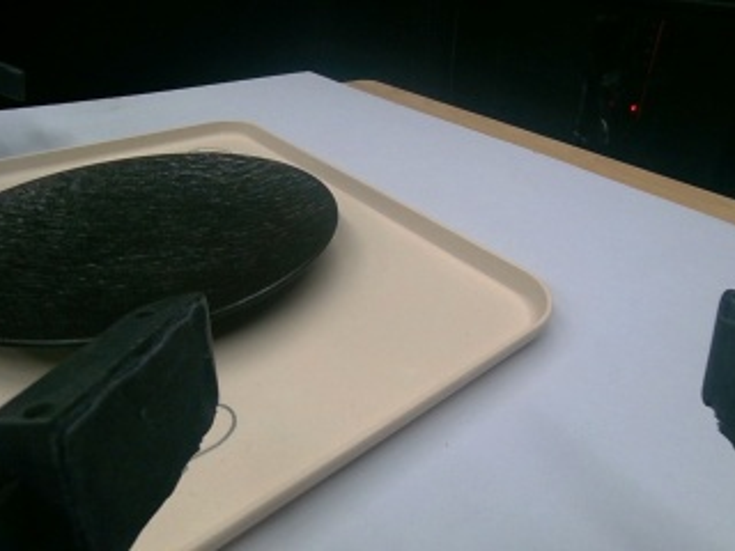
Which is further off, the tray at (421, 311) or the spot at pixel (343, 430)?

tray at (421, 311)

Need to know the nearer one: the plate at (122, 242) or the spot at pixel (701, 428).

spot at pixel (701, 428)

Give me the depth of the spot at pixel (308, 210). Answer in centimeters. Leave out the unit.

30.5

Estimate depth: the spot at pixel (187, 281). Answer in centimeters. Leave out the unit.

26.1

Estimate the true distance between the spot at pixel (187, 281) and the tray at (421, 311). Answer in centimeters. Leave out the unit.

11.9

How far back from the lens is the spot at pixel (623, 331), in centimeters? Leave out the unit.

23.8

